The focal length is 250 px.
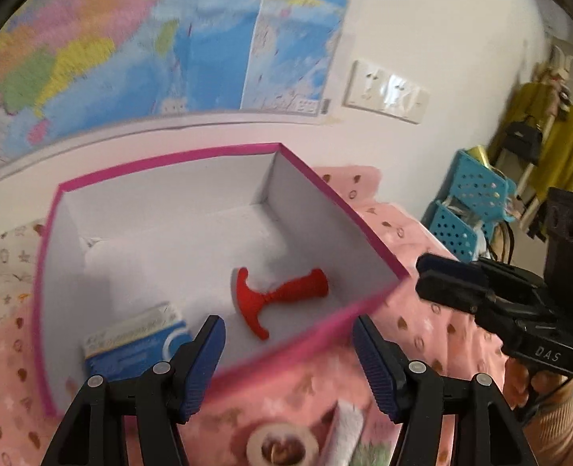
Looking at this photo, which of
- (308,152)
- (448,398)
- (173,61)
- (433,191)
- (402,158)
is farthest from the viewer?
(433,191)

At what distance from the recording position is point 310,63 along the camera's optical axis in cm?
29.0

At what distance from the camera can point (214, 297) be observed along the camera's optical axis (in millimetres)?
246

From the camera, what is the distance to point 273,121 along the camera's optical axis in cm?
33.6

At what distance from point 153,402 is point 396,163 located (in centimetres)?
60.6

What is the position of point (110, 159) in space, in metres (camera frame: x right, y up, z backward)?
(-0.224, 0.099, -0.245)

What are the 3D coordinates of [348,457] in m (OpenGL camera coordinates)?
(0.050, -0.176, -0.129)

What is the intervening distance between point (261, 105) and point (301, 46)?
0.105 metres

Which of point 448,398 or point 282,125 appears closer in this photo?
point 448,398

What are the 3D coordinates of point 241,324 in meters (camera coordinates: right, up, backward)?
(-0.045, -0.091, -0.231)

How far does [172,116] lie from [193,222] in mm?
144

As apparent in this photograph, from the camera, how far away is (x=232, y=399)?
17.4cm

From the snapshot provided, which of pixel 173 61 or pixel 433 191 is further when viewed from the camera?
pixel 433 191

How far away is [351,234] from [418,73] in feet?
1.341

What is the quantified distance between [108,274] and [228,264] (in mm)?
150

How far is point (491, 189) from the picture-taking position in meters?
0.570

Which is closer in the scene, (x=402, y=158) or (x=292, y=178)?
(x=292, y=178)

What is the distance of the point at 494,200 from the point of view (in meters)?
0.569

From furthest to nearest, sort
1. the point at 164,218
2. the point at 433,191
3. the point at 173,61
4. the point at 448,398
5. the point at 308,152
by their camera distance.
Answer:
1. the point at 433,191
2. the point at 308,152
3. the point at 164,218
4. the point at 173,61
5. the point at 448,398

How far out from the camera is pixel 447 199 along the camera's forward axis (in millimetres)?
738

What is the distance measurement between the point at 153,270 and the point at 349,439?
264 mm

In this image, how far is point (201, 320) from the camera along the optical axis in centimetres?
22.3

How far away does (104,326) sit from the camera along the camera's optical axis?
7.35 inches
